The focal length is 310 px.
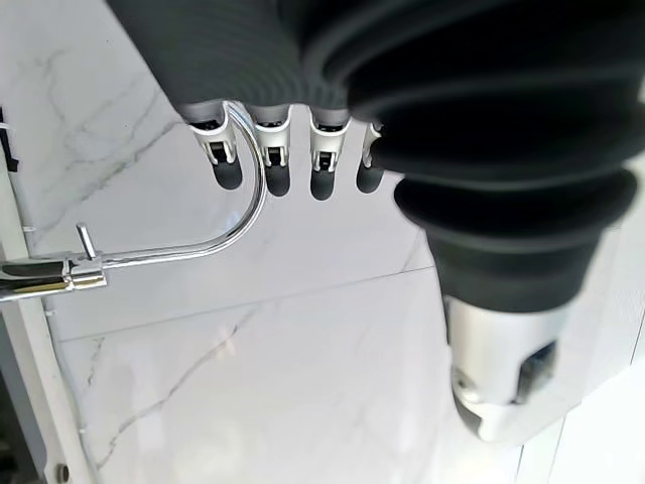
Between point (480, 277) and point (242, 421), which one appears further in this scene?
point (242, 421)

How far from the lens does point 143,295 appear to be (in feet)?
1.633

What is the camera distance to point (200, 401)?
0.583m

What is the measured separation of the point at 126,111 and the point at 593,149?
0.539m

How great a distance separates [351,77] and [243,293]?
21.54 inches

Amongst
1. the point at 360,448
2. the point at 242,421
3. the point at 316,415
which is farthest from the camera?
the point at 360,448

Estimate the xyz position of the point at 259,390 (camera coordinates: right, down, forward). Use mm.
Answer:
(-139, 269, 639)

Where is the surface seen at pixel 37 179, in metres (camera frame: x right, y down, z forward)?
(-0.377, -0.103, 0.405)

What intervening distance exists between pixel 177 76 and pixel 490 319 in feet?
0.294

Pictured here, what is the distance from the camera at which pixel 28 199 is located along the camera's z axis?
0.405 metres

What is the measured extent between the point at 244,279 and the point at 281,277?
7.2cm

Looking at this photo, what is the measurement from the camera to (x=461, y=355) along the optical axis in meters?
0.080

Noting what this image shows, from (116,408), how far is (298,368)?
0.326m

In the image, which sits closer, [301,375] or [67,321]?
[67,321]

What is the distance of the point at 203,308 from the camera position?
0.547 metres

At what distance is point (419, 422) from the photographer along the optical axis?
36.45 inches

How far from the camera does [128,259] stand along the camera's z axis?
0.407 meters

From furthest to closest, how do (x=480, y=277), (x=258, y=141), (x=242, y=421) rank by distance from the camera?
(x=242, y=421) → (x=258, y=141) → (x=480, y=277)

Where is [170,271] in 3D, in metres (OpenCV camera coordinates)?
(-0.255, 0.020, 0.509)

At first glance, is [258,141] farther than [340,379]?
No

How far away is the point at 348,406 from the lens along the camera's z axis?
2.523 feet

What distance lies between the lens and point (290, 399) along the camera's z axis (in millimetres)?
682

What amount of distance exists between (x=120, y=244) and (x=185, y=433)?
0.368 m
